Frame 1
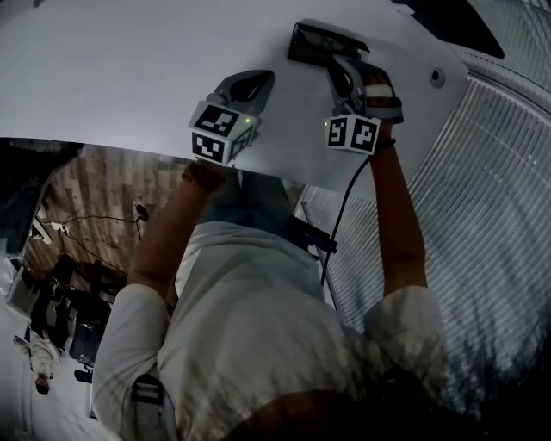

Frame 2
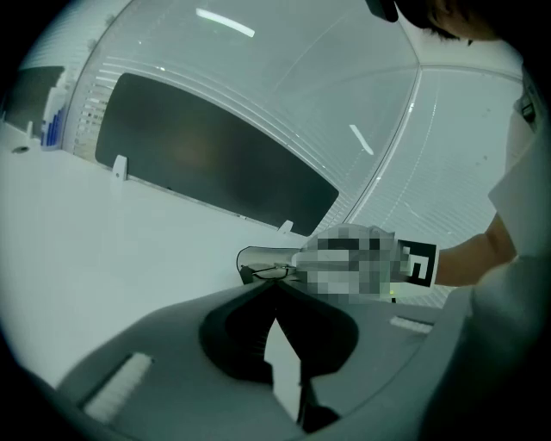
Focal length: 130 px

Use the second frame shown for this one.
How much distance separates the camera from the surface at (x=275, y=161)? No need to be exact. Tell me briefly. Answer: Its depth is about 340 mm.
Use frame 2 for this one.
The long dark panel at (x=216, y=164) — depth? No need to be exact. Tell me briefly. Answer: 299 mm.
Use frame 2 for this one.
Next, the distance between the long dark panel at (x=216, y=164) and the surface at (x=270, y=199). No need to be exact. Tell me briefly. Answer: About 181 mm apart.
